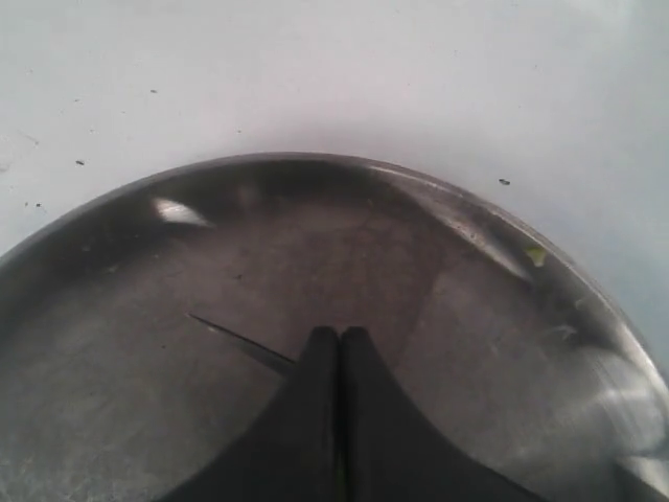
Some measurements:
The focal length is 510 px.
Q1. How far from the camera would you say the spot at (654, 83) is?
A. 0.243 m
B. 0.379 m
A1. A.

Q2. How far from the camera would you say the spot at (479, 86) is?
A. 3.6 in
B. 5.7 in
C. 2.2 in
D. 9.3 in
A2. D.

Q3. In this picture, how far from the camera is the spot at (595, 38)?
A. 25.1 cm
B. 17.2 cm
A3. A.

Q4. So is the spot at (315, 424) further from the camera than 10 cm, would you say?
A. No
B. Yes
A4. A.

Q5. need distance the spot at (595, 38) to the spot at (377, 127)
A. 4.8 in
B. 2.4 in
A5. A.

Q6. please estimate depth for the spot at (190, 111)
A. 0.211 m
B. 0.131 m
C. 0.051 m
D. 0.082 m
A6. A.

